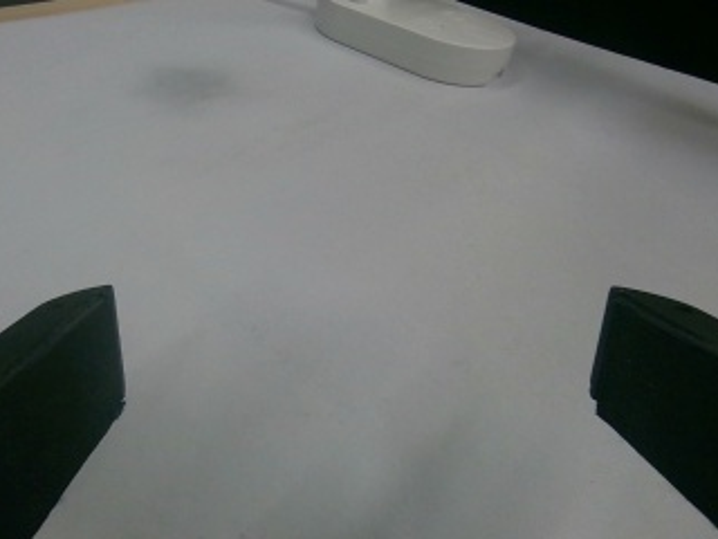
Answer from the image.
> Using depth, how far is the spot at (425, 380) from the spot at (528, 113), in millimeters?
around 264 mm
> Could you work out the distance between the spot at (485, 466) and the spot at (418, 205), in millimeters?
around 139 mm
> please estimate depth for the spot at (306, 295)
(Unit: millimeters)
around 201 mm
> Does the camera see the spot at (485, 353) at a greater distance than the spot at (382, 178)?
no
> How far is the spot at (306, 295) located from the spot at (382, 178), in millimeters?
around 101 mm
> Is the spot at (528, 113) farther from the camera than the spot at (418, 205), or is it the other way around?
the spot at (528, 113)
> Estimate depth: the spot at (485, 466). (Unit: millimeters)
around 163 mm
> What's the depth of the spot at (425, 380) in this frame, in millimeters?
around 182 mm
